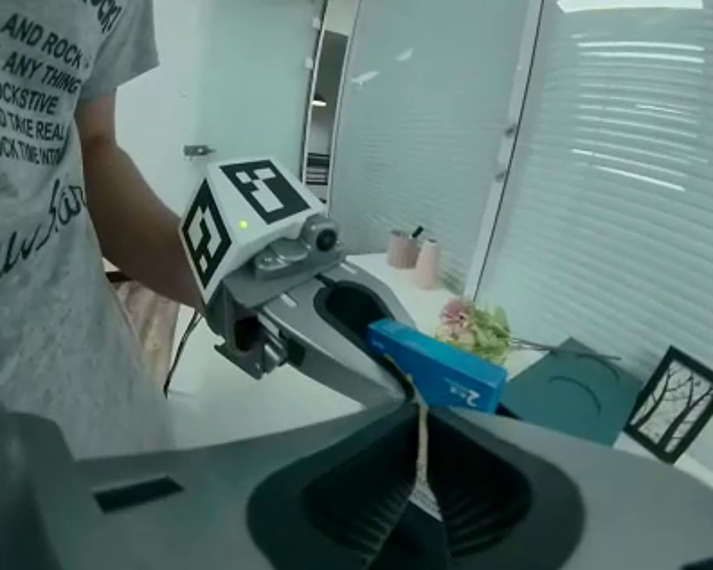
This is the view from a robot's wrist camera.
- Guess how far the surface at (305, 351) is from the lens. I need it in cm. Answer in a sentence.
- The surface at (305, 351) sits about 16.5 cm away.
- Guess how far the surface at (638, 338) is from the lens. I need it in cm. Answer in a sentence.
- The surface at (638, 338) sits about 29.0 cm away.
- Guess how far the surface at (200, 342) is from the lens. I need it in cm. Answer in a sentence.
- The surface at (200, 342) sits about 44.8 cm away.
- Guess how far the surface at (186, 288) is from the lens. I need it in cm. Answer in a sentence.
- The surface at (186, 288) sits about 21.9 cm away.
